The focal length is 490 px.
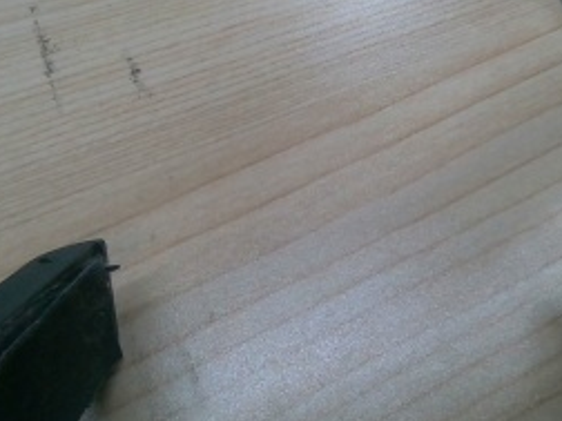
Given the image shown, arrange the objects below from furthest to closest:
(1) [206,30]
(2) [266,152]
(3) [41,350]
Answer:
(1) [206,30] → (2) [266,152] → (3) [41,350]

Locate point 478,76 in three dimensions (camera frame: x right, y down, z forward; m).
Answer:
(0.052, -0.035, 0.126)

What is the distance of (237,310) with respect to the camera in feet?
0.323

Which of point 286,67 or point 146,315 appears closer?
point 146,315

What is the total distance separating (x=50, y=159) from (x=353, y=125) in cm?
7.4

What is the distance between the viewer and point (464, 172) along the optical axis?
0.368 ft

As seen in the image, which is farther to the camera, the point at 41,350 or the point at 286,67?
the point at 286,67

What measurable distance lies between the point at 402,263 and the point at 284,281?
0.025m

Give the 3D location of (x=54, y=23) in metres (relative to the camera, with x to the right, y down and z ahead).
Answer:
(-0.064, -0.053, 0.141)

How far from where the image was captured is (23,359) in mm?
61

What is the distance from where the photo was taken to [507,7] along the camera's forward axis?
0.138m

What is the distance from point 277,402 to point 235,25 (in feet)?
0.332

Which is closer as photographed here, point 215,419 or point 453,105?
point 215,419

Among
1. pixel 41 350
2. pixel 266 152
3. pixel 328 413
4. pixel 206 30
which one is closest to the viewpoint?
pixel 41 350

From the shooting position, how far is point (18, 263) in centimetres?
10.5

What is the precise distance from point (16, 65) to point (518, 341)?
140mm

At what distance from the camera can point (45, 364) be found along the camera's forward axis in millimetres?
66

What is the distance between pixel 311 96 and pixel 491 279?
6.2cm

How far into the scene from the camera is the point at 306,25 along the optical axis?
13.7 cm

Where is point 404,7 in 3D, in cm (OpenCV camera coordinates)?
(3.6, -5.8, 14.0)

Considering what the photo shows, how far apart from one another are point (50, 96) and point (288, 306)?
0.083m

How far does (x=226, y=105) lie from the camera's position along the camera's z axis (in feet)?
0.408

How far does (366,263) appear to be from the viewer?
10.2 centimetres
